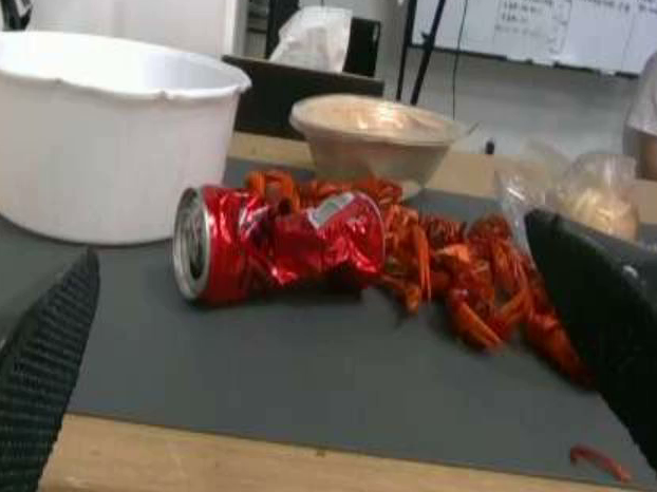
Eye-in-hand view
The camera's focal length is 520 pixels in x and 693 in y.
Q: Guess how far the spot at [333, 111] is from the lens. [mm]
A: 568
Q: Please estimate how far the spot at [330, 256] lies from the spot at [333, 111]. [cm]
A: 27.4
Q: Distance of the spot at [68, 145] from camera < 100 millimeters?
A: No
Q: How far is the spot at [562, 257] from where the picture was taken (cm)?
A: 11.4
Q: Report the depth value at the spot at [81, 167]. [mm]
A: 311
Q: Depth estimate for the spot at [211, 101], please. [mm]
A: 346
